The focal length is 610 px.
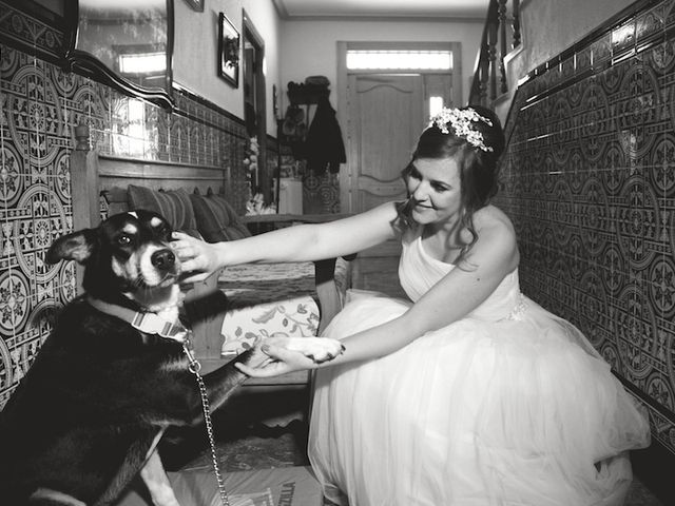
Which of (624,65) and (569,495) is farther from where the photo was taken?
(624,65)

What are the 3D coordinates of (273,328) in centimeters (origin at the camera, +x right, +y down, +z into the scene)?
(-23, 27, 222)

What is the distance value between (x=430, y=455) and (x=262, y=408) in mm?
920

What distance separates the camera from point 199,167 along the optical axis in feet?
12.7

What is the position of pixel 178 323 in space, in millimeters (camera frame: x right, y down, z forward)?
(-413, 182, 1597)

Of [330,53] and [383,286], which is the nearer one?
[383,286]

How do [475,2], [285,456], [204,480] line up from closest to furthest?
1. [204,480]
2. [285,456]
3. [475,2]

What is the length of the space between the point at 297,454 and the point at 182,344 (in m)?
0.96

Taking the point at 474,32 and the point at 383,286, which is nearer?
the point at 383,286

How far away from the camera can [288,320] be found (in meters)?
2.25

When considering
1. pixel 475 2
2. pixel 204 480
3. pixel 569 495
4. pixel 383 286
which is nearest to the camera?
pixel 569 495

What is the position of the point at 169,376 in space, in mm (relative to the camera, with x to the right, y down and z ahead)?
(-399, 294, 1458)

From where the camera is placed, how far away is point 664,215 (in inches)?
84.4

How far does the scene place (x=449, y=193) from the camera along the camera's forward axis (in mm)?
1794

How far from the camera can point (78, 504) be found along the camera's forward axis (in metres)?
1.31

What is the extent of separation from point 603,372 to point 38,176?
172cm

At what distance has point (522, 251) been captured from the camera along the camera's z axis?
434cm

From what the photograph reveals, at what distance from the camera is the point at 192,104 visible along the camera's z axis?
3.82 meters

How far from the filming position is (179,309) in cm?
175

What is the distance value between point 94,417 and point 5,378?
50 centimetres

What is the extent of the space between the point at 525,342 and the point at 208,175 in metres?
2.93

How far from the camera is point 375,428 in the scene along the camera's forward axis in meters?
1.59

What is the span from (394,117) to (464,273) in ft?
23.2
